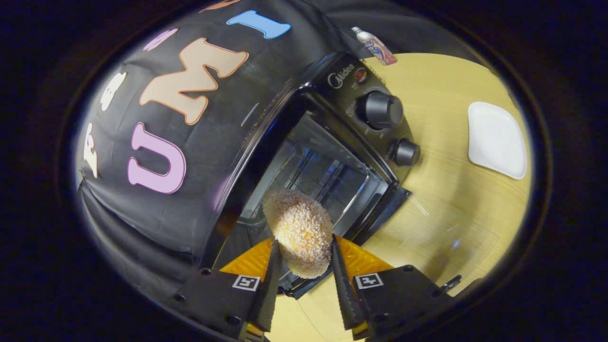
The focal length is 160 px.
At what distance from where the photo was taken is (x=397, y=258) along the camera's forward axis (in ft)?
0.488

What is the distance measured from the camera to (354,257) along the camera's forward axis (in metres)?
0.088

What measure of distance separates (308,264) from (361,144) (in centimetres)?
11.5

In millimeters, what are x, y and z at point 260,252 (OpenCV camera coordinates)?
(-35, 63, 97)

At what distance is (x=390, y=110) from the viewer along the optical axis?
0.287 ft

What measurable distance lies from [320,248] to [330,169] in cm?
15.4

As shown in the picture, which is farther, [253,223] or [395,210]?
[253,223]

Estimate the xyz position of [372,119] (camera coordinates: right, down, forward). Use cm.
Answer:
(4.6, -4.7, 9.7)

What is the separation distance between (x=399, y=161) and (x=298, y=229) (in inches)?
4.85

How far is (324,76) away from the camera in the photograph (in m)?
0.071

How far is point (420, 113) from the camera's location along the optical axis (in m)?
0.202

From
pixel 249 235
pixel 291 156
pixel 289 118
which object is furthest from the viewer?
pixel 291 156

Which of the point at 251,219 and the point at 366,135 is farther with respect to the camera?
the point at 251,219

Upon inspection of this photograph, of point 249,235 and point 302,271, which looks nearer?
point 302,271

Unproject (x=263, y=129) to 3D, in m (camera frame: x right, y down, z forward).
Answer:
(-0.024, -0.029, 0.078)

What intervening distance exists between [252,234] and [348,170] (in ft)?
0.776

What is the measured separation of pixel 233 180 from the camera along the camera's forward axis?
0.266 feet

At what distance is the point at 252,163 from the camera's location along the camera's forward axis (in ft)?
0.269

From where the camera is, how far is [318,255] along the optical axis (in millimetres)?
103

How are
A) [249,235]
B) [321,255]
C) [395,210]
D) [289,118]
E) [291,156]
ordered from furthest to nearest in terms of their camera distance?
1. [291,156]
2. [249,235]
3. [395,210]
4. [321,255]
5. [289,118]

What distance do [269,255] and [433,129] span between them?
0.940 ft

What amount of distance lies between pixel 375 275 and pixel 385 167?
116 mm

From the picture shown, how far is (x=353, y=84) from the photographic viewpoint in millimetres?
82
